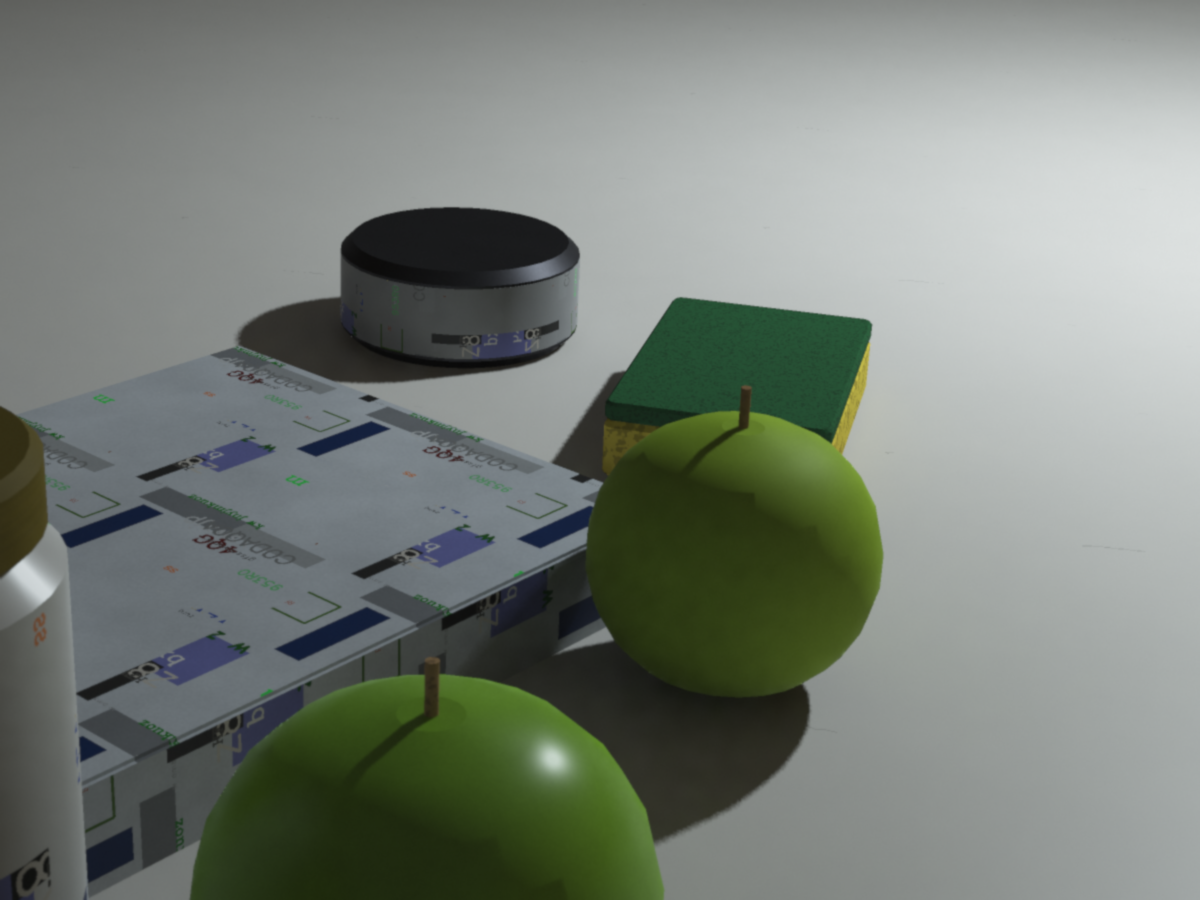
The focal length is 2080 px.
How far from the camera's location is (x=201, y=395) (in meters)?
0.611

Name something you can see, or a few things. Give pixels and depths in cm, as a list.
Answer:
- can (459, 287): 70.2 cm

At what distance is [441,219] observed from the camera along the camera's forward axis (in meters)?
0.759

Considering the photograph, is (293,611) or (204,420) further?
(204,420)

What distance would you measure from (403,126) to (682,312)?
1.176 feet

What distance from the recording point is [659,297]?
798mm

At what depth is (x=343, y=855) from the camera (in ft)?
1.082

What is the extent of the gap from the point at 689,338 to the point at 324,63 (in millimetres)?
525

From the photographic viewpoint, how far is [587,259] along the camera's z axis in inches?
32.98

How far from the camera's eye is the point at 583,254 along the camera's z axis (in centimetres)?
84.3

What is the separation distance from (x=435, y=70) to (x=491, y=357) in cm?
46.3

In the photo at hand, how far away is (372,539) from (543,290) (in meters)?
0.208

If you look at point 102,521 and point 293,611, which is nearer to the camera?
point 293,611

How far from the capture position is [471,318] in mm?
706

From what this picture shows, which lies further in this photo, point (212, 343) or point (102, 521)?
point (212, 343)

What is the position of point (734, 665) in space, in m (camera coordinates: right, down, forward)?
(0.031, 0.050, 0.486)

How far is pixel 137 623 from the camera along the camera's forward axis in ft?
1.573

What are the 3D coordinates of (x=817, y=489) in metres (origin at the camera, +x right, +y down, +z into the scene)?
(0.051, 0.009, 0.486)
